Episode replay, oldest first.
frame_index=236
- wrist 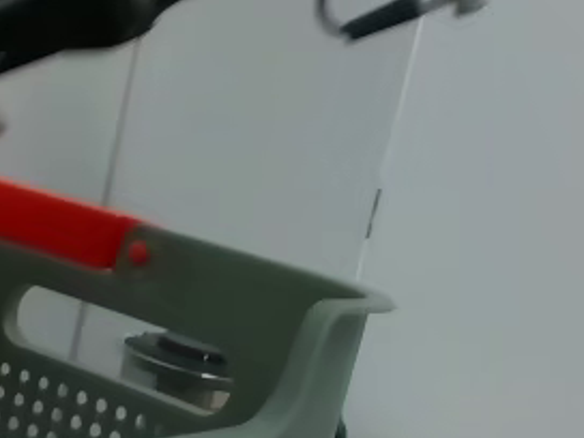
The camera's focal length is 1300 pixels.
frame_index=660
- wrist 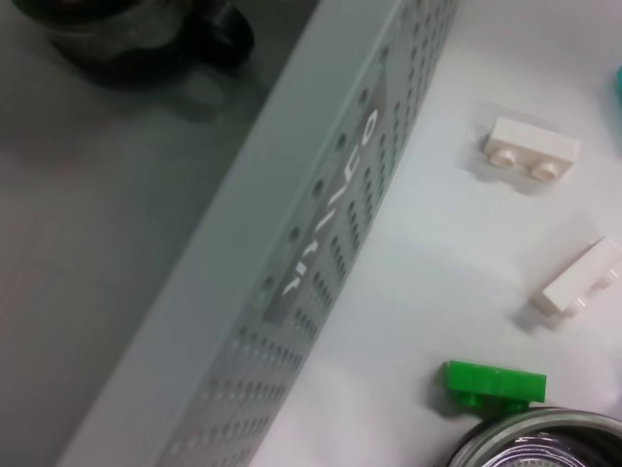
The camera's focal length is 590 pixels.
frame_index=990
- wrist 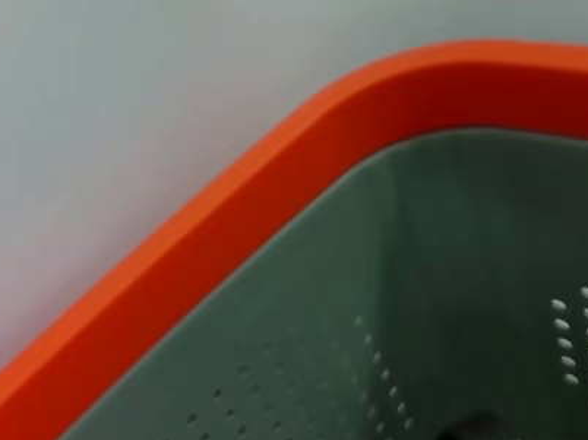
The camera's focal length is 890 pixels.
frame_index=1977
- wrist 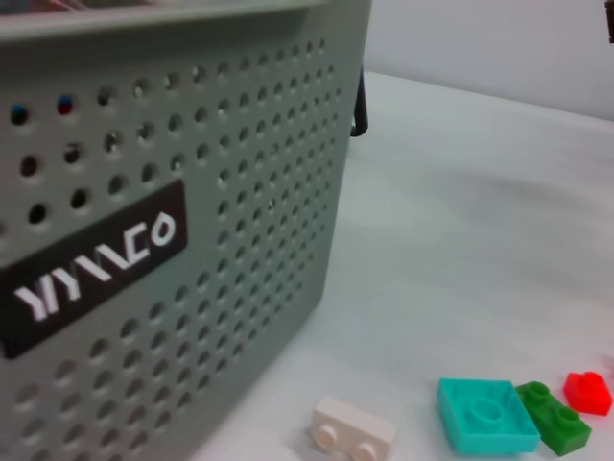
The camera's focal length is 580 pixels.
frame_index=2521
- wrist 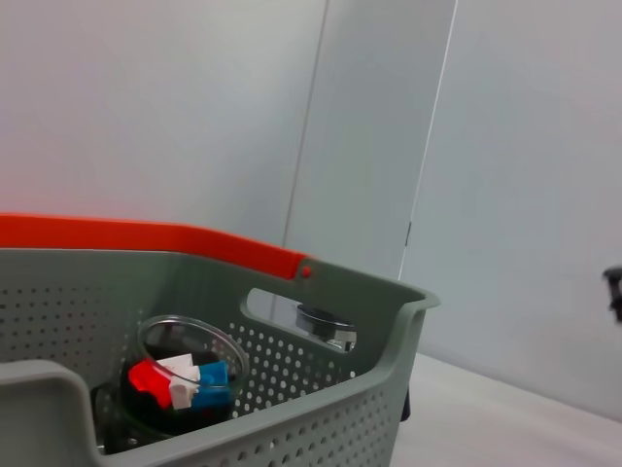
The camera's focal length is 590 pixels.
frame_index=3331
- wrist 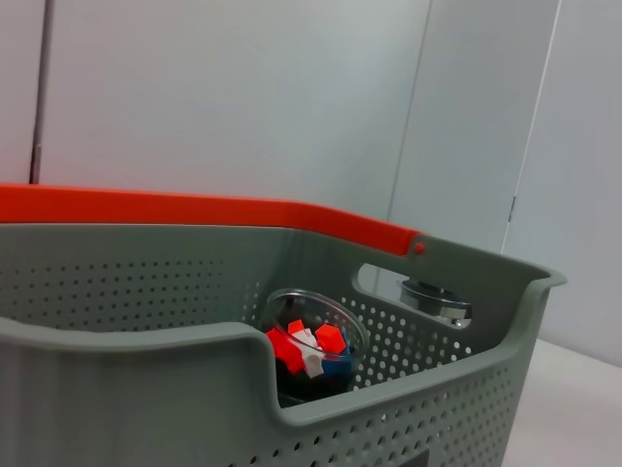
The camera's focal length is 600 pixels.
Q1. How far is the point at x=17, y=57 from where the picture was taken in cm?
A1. approx. 37.2 centimetres

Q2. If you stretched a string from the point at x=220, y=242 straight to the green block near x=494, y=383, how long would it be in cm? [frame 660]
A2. approx. 15.6 centimetres

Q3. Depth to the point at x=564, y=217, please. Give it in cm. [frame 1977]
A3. approx. 44.0 centimetres

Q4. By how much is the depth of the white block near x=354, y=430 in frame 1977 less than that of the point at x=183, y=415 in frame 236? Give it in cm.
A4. 27.2 centimetres

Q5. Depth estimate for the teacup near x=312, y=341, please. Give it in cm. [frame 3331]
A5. approx. 39.5 centimetres

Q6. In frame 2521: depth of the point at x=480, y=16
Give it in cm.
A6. approx. 92.4 centimetres

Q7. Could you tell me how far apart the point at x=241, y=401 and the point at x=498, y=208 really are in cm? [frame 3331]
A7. approx. 82.3 centimetres

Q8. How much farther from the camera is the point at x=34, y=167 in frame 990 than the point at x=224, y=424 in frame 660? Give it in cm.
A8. 8.1 centimetres

